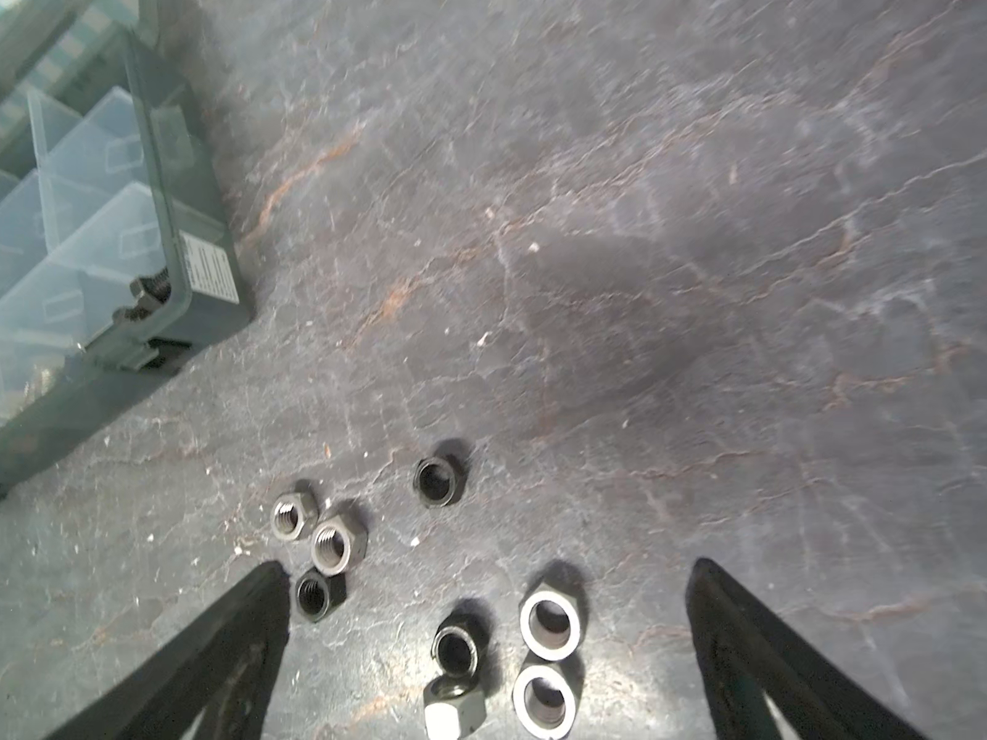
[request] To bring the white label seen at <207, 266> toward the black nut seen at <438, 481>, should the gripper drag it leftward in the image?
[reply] no
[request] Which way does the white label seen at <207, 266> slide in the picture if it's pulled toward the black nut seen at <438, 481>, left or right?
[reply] right
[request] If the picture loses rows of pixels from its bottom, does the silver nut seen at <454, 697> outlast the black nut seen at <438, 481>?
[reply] no
